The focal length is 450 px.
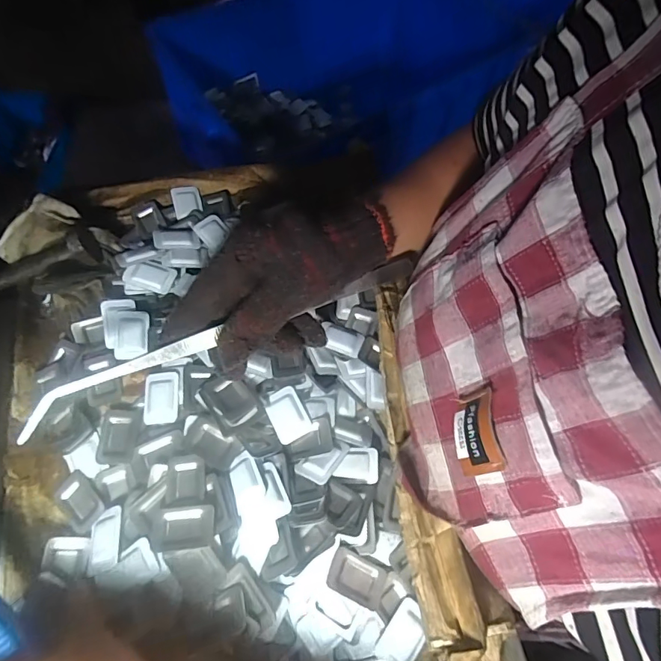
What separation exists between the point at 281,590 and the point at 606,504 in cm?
20.3

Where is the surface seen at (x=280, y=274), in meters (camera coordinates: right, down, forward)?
(-0.033, -0.036, 0.292)

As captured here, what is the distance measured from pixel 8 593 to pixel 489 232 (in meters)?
0.368

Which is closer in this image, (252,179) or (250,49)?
(252,179)

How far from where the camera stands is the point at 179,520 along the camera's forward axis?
298 mm

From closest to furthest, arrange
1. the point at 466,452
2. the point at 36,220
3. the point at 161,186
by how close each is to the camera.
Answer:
the point at 466,452 < the point at 36,220 < the point at 161,186

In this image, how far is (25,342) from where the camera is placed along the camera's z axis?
1.185 feet

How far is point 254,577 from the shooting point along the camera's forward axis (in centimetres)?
28.6

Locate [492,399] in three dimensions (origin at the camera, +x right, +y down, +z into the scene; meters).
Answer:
(0.086, 0.037, 0.240)

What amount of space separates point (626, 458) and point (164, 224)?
400mm

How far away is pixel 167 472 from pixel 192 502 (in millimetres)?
32

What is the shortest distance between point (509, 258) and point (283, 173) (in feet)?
0.975

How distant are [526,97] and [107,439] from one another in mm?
363

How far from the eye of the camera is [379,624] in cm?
29.5

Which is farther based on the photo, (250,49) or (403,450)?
(250,49)

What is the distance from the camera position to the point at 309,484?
317 mm

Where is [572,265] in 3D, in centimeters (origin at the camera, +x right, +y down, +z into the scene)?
(11.6, -3.1, 21.7)

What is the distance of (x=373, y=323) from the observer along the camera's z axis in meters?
0.397

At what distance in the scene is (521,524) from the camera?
0.750ft

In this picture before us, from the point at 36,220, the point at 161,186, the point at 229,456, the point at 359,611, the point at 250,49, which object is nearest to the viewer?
the point at 359,611

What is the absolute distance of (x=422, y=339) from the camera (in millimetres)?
302

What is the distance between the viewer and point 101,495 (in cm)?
32.1

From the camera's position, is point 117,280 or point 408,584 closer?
point 408,584
